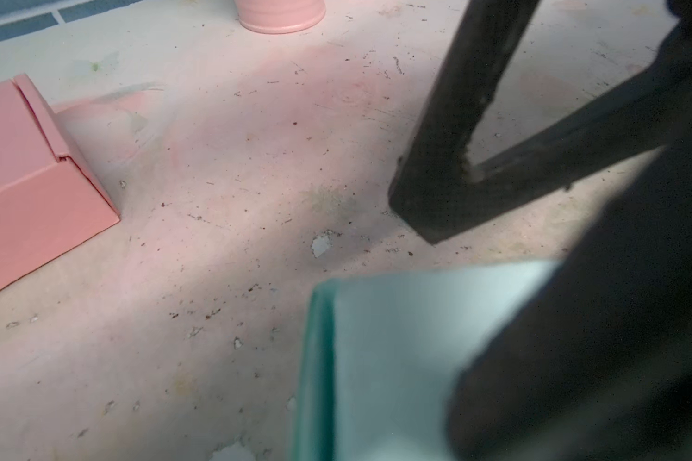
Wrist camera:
To point right at the pink paper box at column 17, row 199, I need to shift 15.6 centimeters to the left and 4.2 centimeters up.
The approach-axis offset between the TCP and the pink paper box at column 17, row 199 is 7.9 centimeters.
